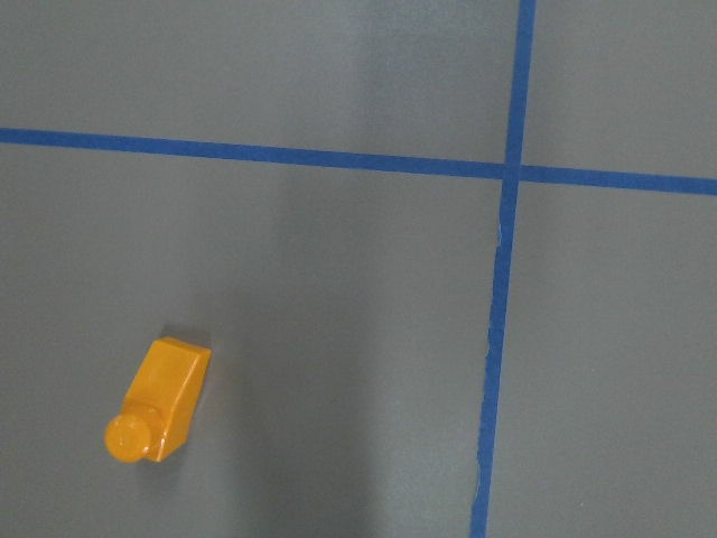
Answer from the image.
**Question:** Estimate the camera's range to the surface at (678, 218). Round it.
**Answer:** The surface at (678, 218) sits about 31 cm away.

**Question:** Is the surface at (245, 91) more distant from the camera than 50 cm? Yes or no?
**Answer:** No

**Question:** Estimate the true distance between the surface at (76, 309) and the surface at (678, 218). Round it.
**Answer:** Estimated: 39 cm.

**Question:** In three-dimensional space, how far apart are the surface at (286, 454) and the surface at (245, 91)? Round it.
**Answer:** My estimate is 23 cm.

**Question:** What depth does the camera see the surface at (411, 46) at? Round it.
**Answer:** Estimated at 33 cm.

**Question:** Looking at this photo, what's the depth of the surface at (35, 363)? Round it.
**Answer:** Depth: 34 cm.

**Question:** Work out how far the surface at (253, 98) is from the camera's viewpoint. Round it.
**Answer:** Around 33 cm.

